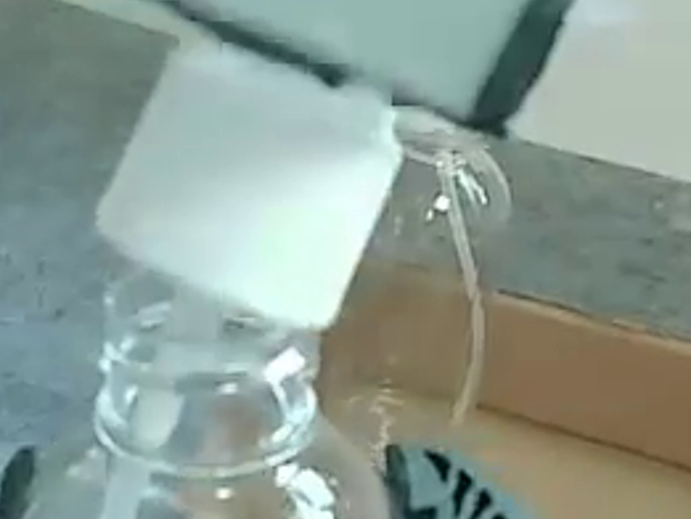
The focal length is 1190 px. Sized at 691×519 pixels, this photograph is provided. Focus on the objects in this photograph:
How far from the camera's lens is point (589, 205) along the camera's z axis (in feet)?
1.523

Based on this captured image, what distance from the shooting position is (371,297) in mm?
351

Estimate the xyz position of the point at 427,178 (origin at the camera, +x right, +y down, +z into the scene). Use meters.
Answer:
(0.020, -0.019, 0.287)

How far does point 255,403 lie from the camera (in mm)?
100

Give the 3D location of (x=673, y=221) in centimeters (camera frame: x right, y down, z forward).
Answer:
(12.3, -1.5, 46.0)

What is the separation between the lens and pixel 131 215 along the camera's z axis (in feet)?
0.298

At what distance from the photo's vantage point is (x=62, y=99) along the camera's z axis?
0.498 m

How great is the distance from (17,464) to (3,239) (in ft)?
1.031

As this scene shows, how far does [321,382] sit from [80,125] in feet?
0.614

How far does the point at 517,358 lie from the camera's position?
0.347m

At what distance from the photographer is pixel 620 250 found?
44.1 centimetres

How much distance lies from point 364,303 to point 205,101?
10.34 inches

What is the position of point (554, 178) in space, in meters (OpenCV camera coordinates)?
(0.082, -0.032, 0.480)

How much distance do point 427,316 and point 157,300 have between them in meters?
0.258

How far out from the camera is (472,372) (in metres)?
0.346

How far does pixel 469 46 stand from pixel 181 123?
0.89 inches

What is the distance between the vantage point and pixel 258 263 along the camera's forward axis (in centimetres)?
9.3
